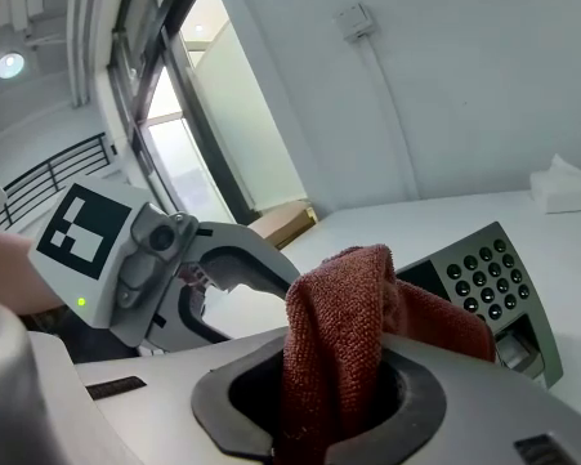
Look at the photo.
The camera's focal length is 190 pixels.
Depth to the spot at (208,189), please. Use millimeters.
approximately 2921 millimeters
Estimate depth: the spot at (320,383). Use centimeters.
approximately 6.3 centimeters
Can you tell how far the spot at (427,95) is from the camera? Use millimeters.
approximately 335 millimeters
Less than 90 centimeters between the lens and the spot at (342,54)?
yes
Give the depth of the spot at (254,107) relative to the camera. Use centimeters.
approximately 107.4 centimeters
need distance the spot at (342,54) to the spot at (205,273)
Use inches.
approximately 23.7 inches
